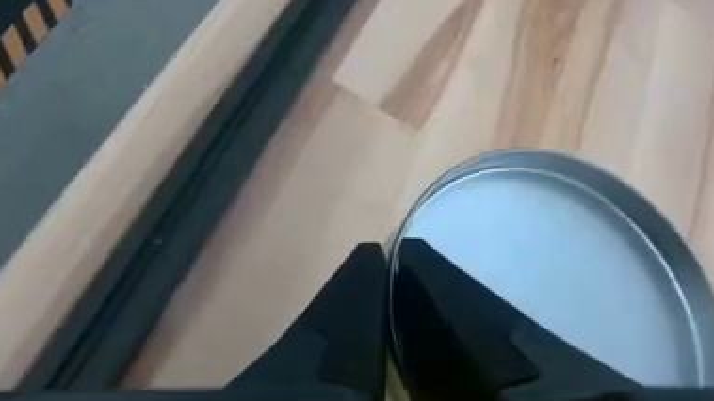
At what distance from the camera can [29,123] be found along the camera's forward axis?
973 millimetres

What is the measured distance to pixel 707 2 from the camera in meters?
0.32

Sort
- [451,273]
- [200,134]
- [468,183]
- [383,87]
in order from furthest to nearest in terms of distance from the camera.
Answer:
[383,87] > [200,134] > [468,183] > [451,273]

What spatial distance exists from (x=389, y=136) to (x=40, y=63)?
3.253 ft

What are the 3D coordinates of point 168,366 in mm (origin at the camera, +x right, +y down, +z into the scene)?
(-53, 47, 173)

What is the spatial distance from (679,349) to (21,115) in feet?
3.49

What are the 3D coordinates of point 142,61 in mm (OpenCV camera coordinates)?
(-390, -253, 1078)

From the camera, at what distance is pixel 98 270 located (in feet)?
0.56

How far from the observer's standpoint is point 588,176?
126 millimetres

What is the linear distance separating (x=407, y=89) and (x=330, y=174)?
0.167 feet

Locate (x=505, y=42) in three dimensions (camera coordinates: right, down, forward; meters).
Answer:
(0.064, -0.069, 0.262)

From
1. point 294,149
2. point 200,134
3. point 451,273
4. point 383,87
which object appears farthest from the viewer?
point 383,87

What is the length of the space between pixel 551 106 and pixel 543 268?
155mm

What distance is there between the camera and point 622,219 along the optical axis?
0.13 meters

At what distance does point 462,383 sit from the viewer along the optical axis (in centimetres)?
7.2

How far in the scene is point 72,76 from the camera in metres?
1.03

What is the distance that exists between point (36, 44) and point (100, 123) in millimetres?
182

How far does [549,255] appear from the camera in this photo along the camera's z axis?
0.12 metres

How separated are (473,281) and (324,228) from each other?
0.386 feet

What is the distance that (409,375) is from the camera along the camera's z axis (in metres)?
0.10

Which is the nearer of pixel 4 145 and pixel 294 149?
pixel 294 149

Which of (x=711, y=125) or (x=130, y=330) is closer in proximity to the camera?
(x=130, y=330)
